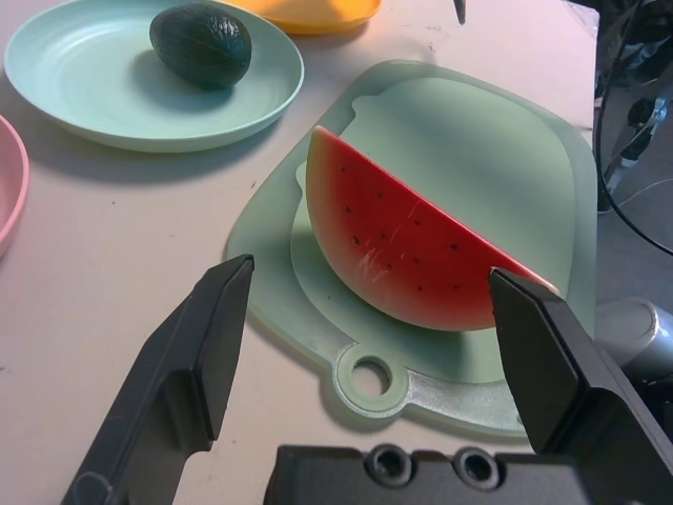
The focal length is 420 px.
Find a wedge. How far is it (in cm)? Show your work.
Position in the image: (410, 254)
Opposite edges: (370, 305), (437, 208)
Apparent span = √((437 − 370)² + (305 − 208)²) = 118 px
True span ≈ 5.5 cm
Distance = focal length × true span ÷ apparent span = 420 × 5.5 ÷ 118 = 19.6 cm
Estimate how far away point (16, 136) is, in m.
0.210
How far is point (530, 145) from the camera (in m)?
0.337
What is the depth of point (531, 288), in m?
0.106
